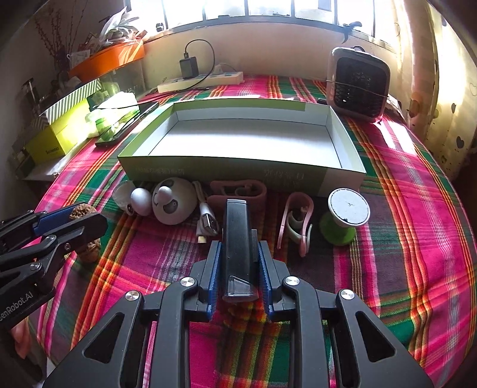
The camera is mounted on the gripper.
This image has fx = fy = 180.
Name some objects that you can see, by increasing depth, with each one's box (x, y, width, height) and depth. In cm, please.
1. green white round stand: [319, 188, 51, 58], 10.8 cm
2. pink plastic clip: [277, 192, 37, 65], 13.8 cm
3. white round device: [152, 177, 45, 48], 14.3 cm
4. pink plastic clip: [207, 180, 60, 33], 15.2 cm
5. green cardboard box tray: [118, 97, 248, 100], 20.8 cm
6. small fan heater: [326, 47, 64, 75], 20.9 cm
7. black smartphone: [95, 102, 64, 45], 31.3 cm
8. white power strip: [157, 72, 86, 21], 40.3 cm
9. black power adapter: [179, 52, 20, 27], 40.8 cm

